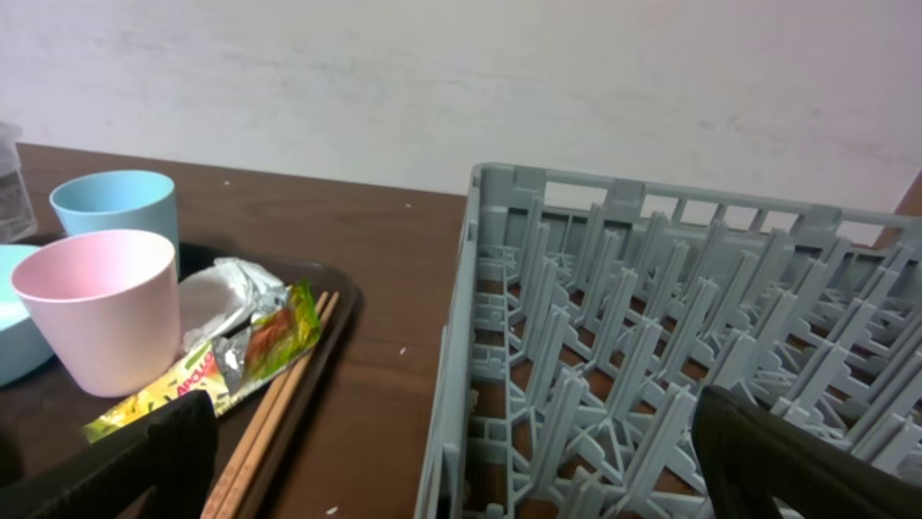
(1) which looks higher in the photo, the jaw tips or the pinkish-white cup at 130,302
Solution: the pinkish-white cup at 130,302
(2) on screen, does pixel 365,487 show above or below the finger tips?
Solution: below
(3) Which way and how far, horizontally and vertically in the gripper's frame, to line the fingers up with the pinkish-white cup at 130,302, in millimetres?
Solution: left: 176 millimetres, then down: 54 millimetres
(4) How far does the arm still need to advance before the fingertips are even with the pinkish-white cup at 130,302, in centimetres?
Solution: 14.3 centimetres
